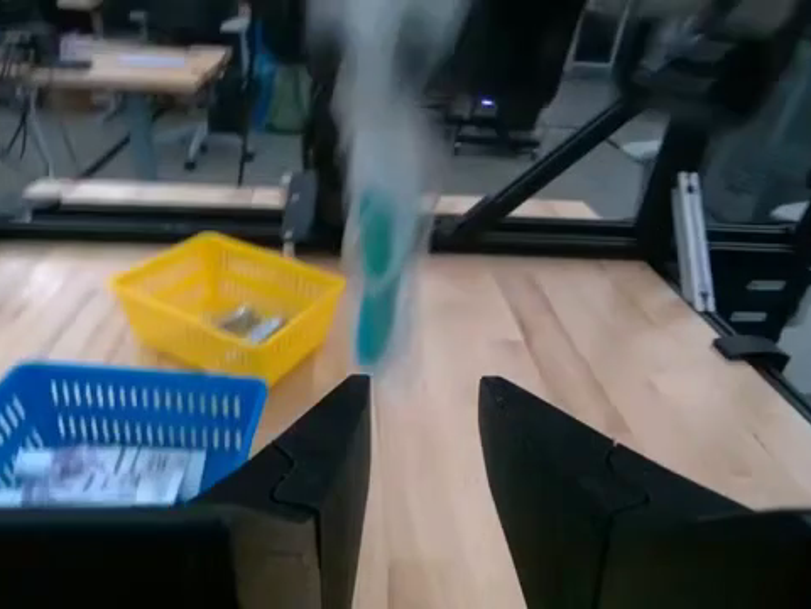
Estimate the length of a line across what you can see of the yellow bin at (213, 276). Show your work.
True size: about 16.5 cm
Edge pixels: (121, 272), (324, 338)
Apparent size = sqrt((324 - 121)^2 + (338 - 272)^2) = 213 px
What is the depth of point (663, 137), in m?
0.583
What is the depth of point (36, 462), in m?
0.305
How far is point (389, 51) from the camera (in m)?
0.078
